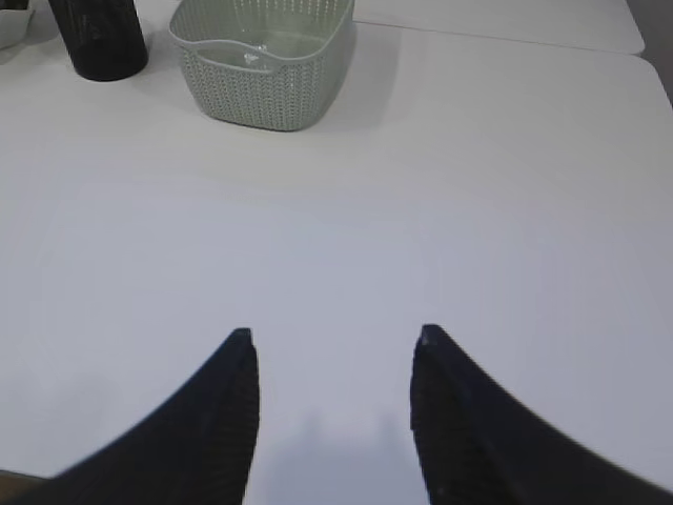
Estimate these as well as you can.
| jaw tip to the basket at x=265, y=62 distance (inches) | 14.9 |
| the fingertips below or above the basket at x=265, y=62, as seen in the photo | below |
